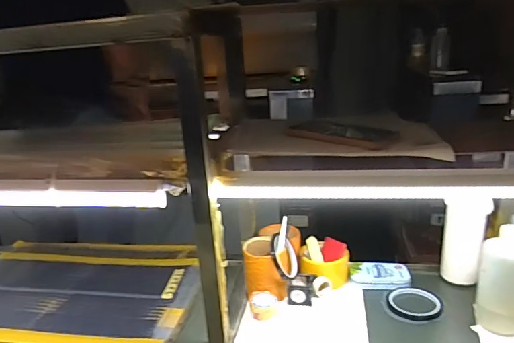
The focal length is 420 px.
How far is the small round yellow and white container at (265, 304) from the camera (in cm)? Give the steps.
Opposite edges: (263, 290), (263, 320)
Real span ≈ 5.3 cm
Span in the image = 320 - 290 = 30 px
Distance = focal length · real span / span in the image = 420 · 5.3 / 30 = 74.2 cm
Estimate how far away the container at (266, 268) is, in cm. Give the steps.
Opposite edges: (270, 236), (279, 300)
Real span ≈ 12.3 cm
Span in the image = √((279 - 270)² + (300 - 236)²) = 65 px
Distance = focal length · real span / span in the image = 420 · 12.3 / 65 = 79.5 cm
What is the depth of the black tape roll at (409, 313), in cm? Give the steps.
Opposite edges: (386, 304), (443, 304)
Real span ≈ 10.1 cm
Span in the image = 443 - 386 = 57 px
Distance = focal length · real span / span in the image = 420 · 10.1 / 57 = 74.4 cm
